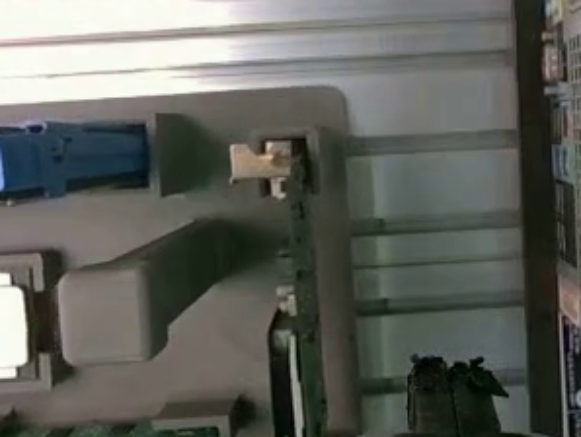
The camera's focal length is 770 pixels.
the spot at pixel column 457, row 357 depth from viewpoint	38.1 cm
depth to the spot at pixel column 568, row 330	35.6 cm
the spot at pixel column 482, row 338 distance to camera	37.9 cm
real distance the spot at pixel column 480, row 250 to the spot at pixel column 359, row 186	6.8 cm
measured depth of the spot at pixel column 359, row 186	37.9 cm
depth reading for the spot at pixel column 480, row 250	37.4 cm
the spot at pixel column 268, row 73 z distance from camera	37.8 cm
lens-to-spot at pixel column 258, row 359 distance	38.9 cm
